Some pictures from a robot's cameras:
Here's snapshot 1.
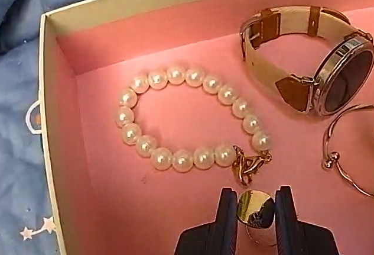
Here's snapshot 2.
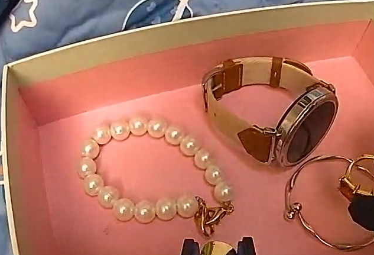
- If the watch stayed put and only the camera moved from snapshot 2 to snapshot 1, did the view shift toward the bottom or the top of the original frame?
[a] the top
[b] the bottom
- [b]
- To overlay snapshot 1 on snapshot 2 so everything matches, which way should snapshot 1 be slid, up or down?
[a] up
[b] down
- [b]
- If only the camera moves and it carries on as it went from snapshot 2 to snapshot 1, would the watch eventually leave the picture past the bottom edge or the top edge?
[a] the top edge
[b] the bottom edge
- [a]
